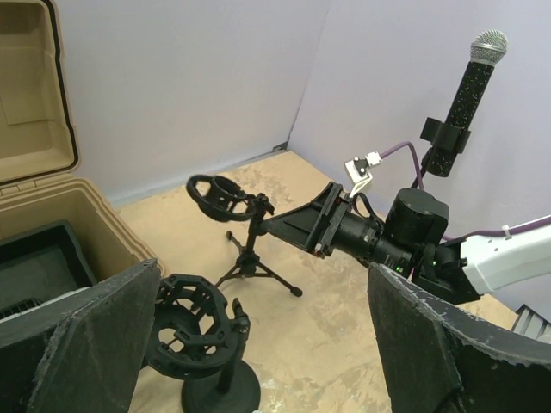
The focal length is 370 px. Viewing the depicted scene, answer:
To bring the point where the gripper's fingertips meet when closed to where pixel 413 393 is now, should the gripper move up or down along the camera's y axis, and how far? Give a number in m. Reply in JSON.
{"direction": "down", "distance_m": 0.025}

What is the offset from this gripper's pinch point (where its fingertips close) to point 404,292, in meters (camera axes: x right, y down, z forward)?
(0.043, 0.000, -0.040)

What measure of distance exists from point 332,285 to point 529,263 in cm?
37.1

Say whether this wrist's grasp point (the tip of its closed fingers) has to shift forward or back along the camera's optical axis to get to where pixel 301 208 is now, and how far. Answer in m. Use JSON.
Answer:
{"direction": "forward", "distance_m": 0.362}

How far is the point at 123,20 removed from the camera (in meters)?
0.570

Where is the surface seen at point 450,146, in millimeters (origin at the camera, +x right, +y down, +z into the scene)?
(286, -98, 596)

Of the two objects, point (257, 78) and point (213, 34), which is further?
point (257, 78)

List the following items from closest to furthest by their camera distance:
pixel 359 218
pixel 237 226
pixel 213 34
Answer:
1. pixel 359 218
2. pixel 213 34
3. pixel 237 226

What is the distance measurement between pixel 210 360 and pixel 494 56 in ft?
1.870

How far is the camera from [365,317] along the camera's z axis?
0.676 meters

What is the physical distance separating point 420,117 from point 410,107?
0.034 meters

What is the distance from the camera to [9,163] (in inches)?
19.53

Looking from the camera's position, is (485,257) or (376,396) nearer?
(485,257)

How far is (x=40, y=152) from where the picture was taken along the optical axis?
52.0 centimetres

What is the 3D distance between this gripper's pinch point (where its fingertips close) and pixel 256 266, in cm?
57.5

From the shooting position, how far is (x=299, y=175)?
1001 mm

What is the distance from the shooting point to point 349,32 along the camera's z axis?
2.899 feet

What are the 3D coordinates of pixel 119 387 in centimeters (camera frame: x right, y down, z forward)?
(-4.6, 5.4, 11.0)

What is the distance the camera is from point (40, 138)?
0.514 metres

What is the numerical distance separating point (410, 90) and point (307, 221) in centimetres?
50.4

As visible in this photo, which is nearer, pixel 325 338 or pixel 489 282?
pixel 489 282

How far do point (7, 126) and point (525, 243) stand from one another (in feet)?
2.123

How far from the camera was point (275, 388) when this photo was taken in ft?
1.776

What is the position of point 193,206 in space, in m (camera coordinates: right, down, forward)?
(-0.178, 0.001, 0.808)

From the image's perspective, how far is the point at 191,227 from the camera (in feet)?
2.487

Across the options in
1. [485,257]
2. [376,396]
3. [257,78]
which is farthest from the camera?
[257,78]
